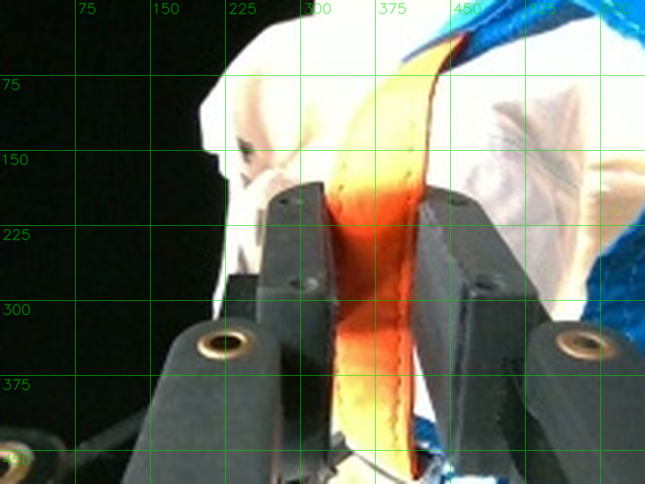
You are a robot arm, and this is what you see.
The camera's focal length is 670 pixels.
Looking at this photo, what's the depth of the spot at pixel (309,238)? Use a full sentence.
The distance from the camera to the spot at pixel (309,238) is 0.09 meters.

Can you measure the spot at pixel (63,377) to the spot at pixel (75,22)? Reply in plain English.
Straight-line distance, the spot at pixel (63,377) to the spot at pixel (75,22): 0.64 meters.

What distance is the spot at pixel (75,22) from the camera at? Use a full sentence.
The scene depth at the spot at pixel (75,22) is 1.17 meters.

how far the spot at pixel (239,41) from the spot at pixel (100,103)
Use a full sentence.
In the real scene, the spot at pixel (239,41) and the spot at pixel (100,103) are separated by 0.32 meters, point to point.

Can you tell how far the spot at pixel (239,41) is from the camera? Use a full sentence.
The camera sees the spot at pixel (239,41) at a depth of 1.35 meters.

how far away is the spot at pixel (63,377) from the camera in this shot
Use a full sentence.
The spot at pixel (63,377) appears at a camera distance of 1.23 meters.

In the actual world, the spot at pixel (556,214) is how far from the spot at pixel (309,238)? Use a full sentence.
The straight-line distance between the spot at pixel (556,214) and the spot at pixel (309,238) is 0.18 meters.

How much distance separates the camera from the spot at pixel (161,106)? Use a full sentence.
The spot at pixel (161,106) appears at a camera distance of 1.27 meters.

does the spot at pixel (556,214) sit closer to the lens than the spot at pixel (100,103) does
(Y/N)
Y

